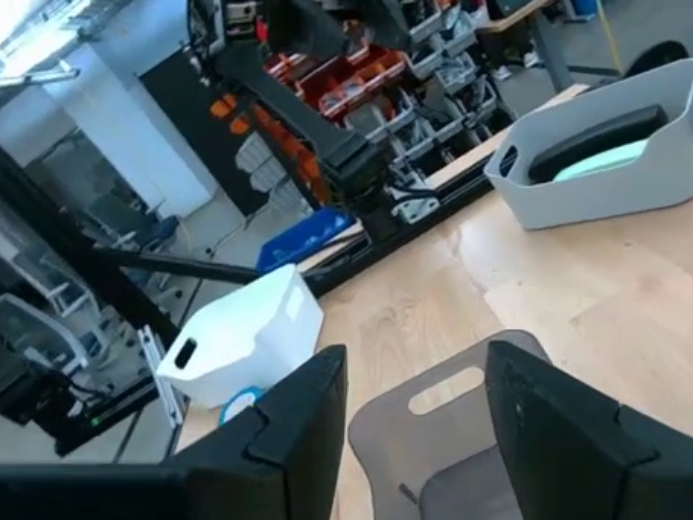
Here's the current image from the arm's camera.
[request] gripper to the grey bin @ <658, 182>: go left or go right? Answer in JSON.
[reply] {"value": "right"}
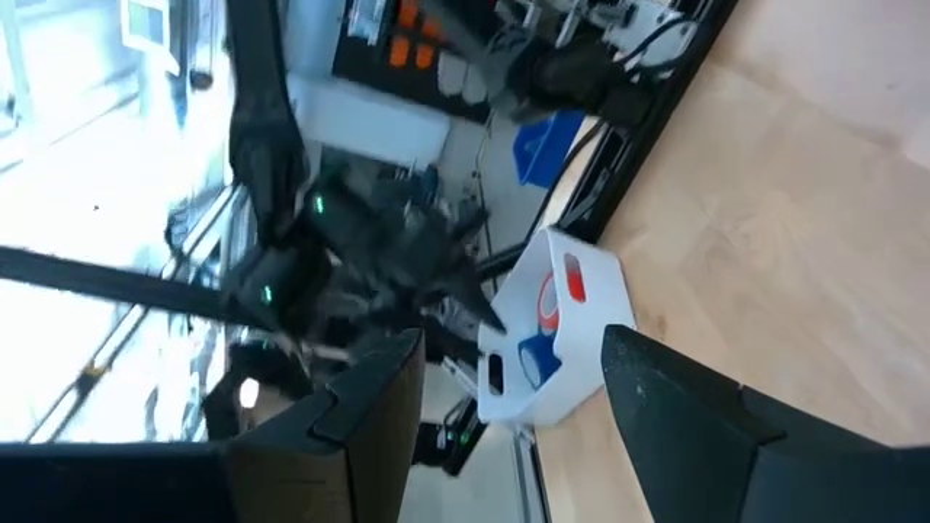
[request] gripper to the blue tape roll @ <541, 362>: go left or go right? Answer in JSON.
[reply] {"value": "right"}
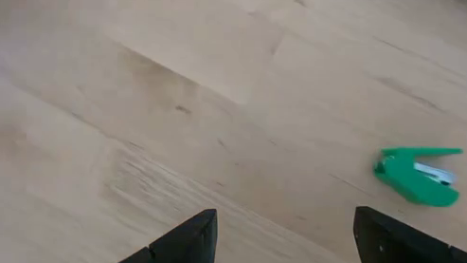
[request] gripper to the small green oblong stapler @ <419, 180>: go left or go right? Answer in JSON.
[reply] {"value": "right"}
